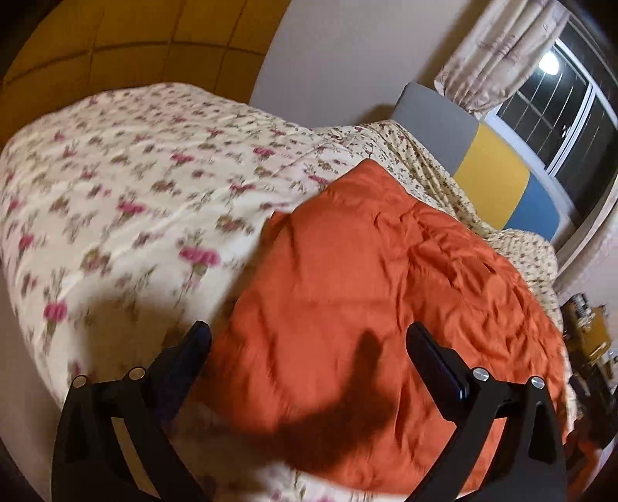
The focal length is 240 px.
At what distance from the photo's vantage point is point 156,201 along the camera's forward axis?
18.7 cm

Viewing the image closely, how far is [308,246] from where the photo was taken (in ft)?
0.455

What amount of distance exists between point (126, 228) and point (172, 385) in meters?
0.153

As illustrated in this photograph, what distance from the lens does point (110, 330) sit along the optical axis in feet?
0.335

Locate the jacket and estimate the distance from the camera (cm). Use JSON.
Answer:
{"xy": [370, 293], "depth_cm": 13.4}

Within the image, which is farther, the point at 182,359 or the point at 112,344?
the point at 112,344

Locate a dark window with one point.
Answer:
(559, 115)

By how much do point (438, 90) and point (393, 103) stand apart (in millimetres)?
295

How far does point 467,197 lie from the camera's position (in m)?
0.888

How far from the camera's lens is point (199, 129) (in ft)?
1.059

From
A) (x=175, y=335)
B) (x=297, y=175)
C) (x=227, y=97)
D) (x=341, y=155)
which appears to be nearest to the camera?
(x=175, y=335)

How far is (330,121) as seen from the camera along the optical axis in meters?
1.320

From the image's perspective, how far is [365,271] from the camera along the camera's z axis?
14.2 centimetres

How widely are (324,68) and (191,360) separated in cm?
160.5

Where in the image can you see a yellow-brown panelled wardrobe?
[128, 42]

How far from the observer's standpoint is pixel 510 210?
0.839m

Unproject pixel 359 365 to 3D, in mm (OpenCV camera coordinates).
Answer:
(25, 52, 107)

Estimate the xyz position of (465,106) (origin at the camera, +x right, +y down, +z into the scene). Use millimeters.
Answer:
(798, -767, 821)

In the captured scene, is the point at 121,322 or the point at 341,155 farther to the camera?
the point at 341,155

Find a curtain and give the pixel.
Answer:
(498, 58)

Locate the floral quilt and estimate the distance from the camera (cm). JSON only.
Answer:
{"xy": [128, 216], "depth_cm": 16.3}

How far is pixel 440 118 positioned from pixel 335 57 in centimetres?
76.5

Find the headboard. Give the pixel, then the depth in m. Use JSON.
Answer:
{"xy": [494, 185], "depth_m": 0.829}
